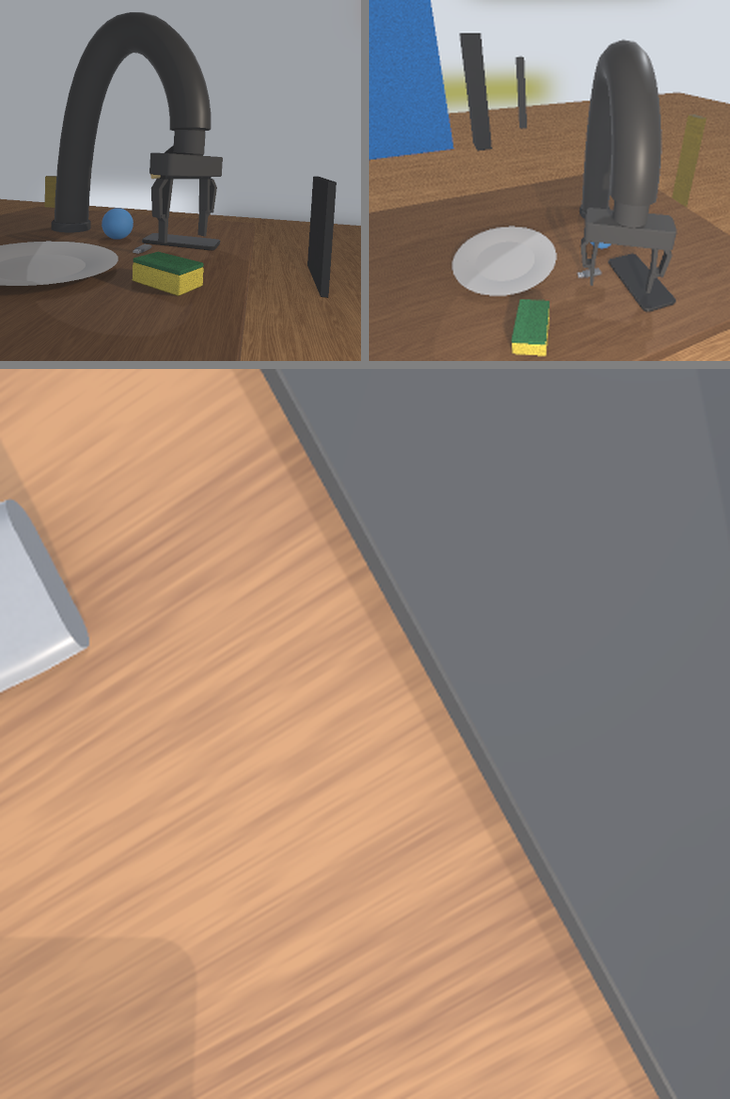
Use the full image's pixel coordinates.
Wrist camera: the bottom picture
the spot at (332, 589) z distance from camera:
13.5 centimetres
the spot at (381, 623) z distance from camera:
13.5 centimetres
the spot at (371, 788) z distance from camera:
13.9 centimetres
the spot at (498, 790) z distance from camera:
13.1 centimetres
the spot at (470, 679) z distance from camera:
12.8 centimetres
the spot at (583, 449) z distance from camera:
12.3 centimetres
